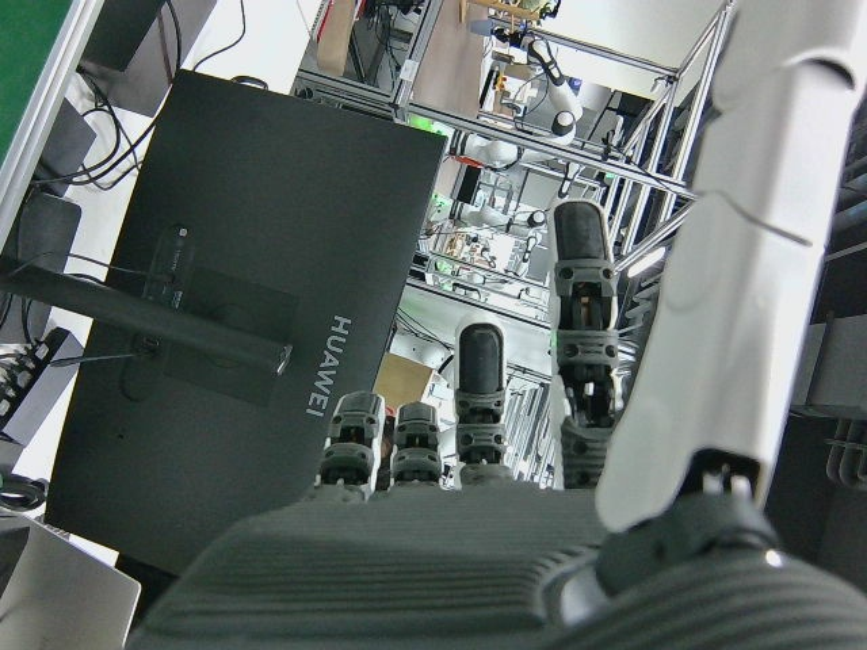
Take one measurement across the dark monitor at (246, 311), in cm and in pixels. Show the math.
Real span ≈ 51.8 cm
Endpoints: (169, 570), (309, 103)
Span in pixels = √((309 − 169)² + (570 − 103)²) = 488 px
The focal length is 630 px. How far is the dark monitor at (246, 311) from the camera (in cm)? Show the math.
Distance from the camera = focal length × real span ÷ span in pixels = 630 × 51.8 ÷ 488 = 66.9 cm
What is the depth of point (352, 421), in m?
0.21
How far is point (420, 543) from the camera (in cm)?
8.2
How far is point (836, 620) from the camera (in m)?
0.06
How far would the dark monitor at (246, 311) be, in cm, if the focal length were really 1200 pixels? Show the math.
Distance from the camera = focal length × real span ÷ span in pixels = 1200 × 51.8 ÷ 488 = 127.4 cm
